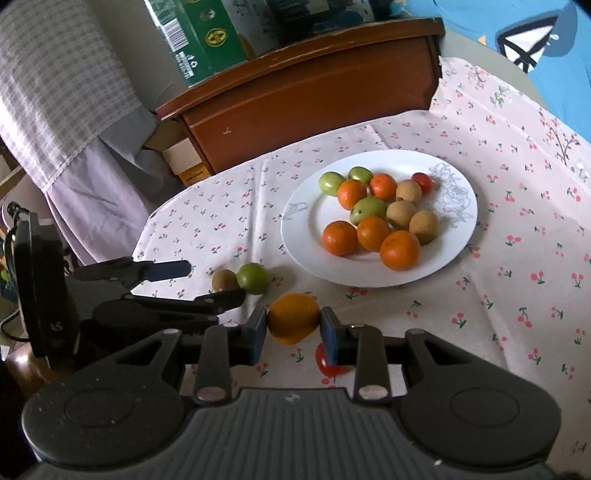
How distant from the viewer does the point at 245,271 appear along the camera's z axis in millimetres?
250

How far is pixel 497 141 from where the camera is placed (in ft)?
0.851

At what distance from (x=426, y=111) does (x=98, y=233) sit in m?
0.768

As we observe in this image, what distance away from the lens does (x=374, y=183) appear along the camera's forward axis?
0.875 feet

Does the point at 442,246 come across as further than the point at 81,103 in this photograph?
No

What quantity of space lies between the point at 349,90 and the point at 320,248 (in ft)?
0.941

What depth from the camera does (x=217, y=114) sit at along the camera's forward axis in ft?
1.328

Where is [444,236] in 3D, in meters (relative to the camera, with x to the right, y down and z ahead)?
(0.131, -0.010, 0.211)

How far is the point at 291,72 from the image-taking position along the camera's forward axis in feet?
1.171

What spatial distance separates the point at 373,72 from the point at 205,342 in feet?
1.434

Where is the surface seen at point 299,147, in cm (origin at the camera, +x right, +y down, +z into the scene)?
(1.2, -16.4, 42.9)

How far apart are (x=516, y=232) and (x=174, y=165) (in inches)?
26.11

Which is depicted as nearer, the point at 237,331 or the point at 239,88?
the point at 237,331

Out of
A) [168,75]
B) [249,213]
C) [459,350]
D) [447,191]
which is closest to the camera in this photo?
[459,350]

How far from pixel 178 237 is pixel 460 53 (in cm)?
50.6

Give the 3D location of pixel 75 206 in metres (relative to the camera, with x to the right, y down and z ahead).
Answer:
(-0.535, -0.104, 0.518)

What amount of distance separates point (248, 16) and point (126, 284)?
0.468 metres

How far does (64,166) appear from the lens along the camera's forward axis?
1.492 ft

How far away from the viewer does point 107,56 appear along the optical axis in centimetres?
45.2

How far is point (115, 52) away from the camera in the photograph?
0.530 metres

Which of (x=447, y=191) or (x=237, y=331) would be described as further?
(x=447, y=191)

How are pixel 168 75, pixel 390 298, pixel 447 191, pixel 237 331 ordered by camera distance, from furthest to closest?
pixel 168 75, pixel 447 191, pixel 390 298, pixel 237 331

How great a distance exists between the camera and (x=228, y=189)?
42.8 centimetres
